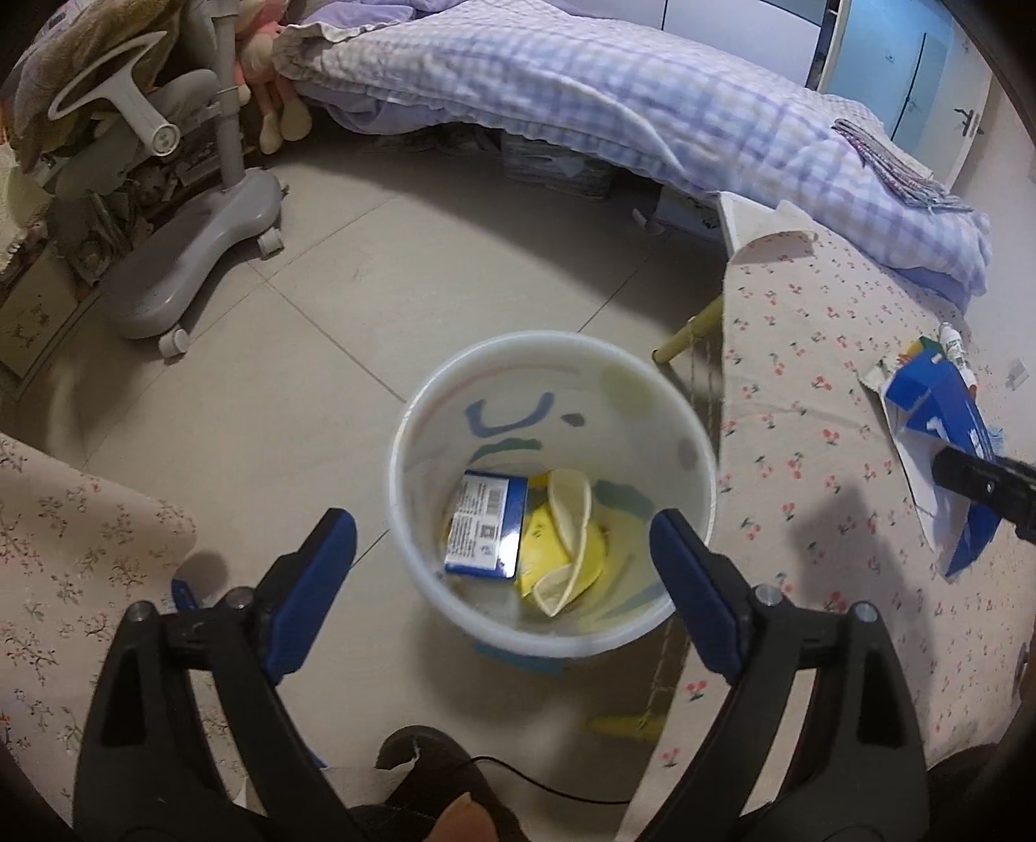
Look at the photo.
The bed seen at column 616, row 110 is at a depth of 45.4 cm.
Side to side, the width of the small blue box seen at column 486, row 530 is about 5.9 cm.
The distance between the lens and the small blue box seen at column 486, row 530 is 30.7 cm.
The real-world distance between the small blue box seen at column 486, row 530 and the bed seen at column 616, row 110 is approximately 58.8 cm.
